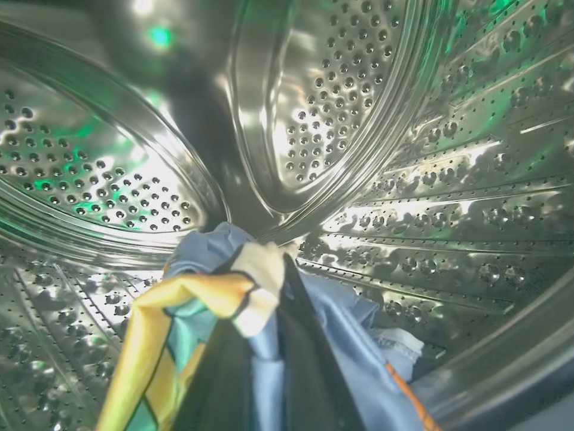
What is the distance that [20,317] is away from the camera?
0.779ft

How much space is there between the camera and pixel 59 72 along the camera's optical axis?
249mm

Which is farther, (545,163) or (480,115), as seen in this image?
(480,115)

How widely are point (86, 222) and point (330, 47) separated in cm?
32.6

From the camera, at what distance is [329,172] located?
0.361 m

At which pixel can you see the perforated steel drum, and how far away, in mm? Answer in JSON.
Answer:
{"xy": [73, 167], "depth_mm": 299}

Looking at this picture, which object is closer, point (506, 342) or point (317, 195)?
point (506, 342)

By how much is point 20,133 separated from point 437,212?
403mm

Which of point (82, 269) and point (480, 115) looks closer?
point (480, 115)

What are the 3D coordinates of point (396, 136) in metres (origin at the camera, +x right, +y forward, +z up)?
(0.121, 0.328, 0.087)

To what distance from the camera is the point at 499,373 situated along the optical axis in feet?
0.379

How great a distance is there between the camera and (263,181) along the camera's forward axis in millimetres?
354

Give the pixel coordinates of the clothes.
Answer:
(335, 323)

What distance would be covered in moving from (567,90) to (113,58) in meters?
0.352

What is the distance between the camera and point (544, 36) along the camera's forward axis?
0.646 feet

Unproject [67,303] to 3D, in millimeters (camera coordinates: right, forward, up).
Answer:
(-214, 273, -86)

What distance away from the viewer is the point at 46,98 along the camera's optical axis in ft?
0.846

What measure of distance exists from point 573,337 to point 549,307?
0.054 feet

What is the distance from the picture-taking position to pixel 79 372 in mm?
232
